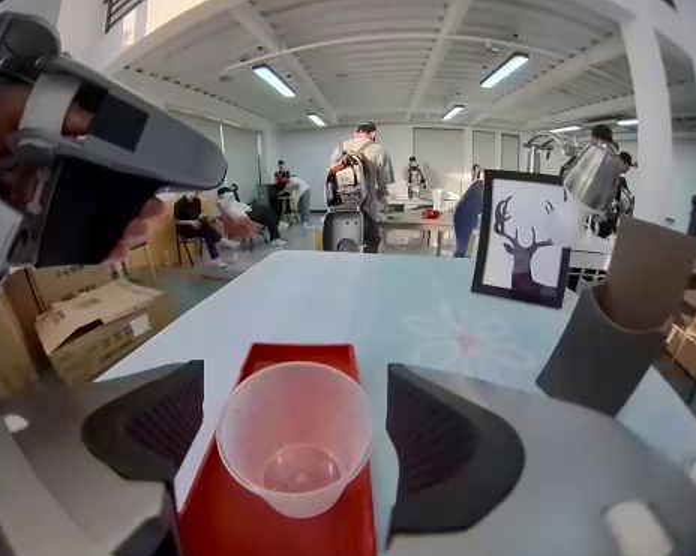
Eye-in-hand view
- Estimate the camera's range to pixel (x=438, y=165). [meters] Answer in JSON.
- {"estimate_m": 4.6}
- How much distance separates the camera from pixel (x=431, y=122)? [meters] Answer in JSON.
- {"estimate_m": 4.3}
- how far pixel (x=341, y=123) from pixel (x=438, y=165)
[meters] Answer in JSON.
- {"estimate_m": 2.3}
